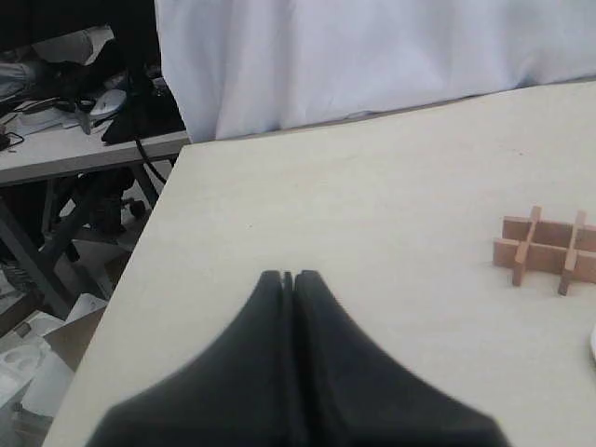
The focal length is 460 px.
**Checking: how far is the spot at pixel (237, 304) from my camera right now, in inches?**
15

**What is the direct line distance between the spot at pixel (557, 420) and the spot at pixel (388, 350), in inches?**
4

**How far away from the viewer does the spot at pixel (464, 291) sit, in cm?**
35

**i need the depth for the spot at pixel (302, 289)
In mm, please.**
104

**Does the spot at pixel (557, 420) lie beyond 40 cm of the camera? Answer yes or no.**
no

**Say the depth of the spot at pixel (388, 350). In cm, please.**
32

